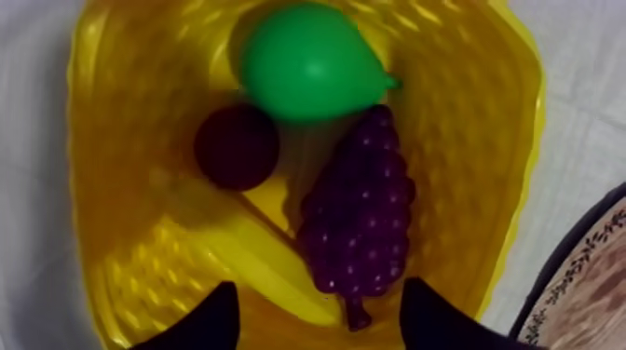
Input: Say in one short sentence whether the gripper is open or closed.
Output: The gripper is open.
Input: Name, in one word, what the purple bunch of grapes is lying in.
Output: Basket
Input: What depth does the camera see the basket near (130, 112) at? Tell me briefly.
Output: Approximately 17 centimetres.
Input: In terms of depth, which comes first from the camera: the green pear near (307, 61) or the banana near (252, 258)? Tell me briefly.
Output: The closer one is the green pear.
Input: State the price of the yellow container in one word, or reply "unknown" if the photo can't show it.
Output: Unknown
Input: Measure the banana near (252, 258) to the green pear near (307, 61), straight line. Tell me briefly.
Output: The distance is about 12 centimetres.
